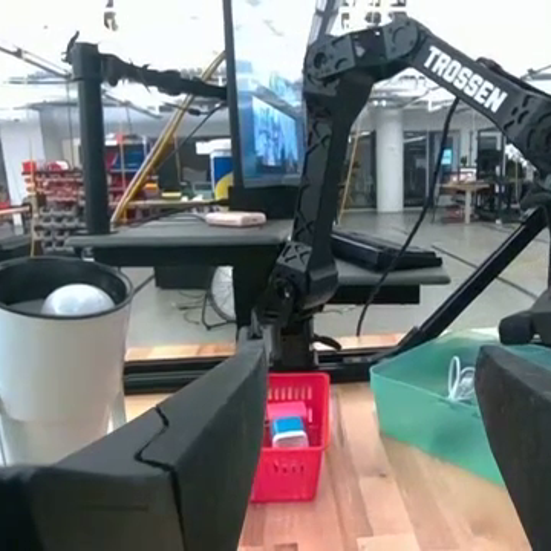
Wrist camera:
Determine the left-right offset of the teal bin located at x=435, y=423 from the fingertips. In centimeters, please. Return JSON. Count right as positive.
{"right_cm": 8.6}
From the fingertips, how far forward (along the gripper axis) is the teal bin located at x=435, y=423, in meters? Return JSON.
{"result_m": 0.283}
